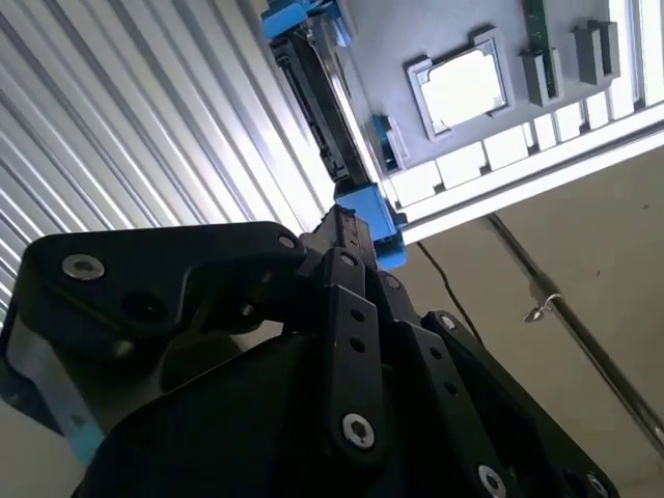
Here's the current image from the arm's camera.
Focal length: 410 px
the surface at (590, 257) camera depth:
131 cm
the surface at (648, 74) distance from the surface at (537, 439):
33 cm
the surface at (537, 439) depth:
8 cm
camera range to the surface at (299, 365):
8 cm
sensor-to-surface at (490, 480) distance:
7 cm
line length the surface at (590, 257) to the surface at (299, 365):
149 cm
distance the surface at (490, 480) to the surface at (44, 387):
8 cm
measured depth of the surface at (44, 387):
7 cm
